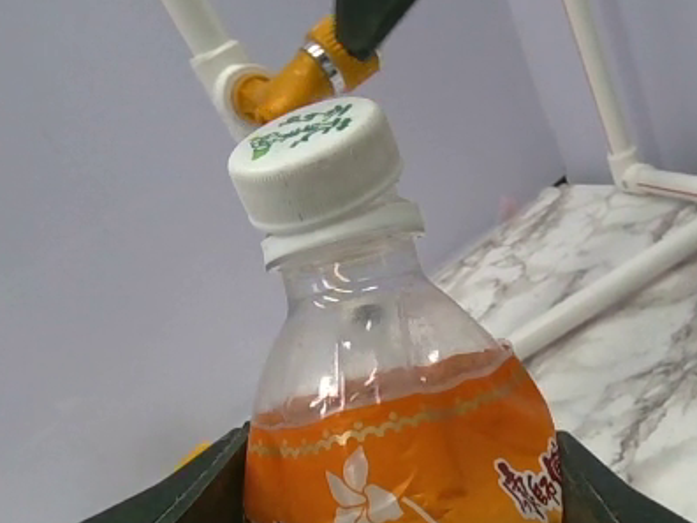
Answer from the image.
In top-left-origin pixel coordinates, is the y of the bottle at pixel (402, 479) minus the y of the cap at pixel (312, 171) negative or positive?
Positive.

If y coordinates were measured upward from the bottom edge of the photo, which of the bottle at pixel (402, 479) or the cap at pixel (312, 171) would have the smaller y?
The bottle.

